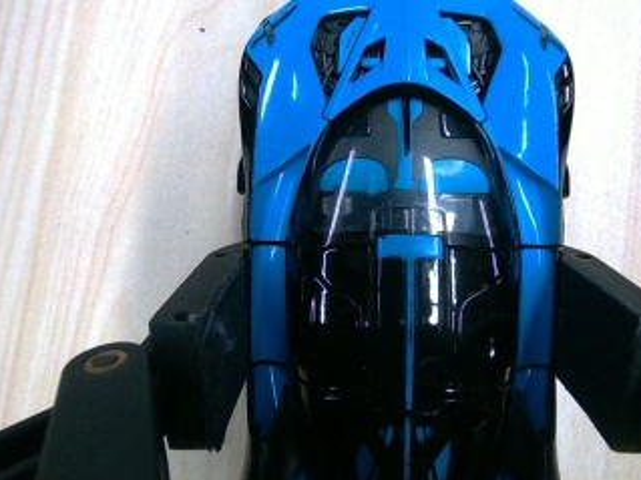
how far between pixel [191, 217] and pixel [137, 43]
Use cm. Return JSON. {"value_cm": 6.2}
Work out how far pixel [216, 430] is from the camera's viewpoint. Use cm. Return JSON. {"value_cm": 7.0}
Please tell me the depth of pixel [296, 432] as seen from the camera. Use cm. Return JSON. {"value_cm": 7.7}
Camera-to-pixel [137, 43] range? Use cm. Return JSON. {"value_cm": 14.9}
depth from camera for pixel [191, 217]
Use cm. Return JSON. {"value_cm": 14.3}
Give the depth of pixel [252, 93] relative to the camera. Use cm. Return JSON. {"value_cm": 8.4}
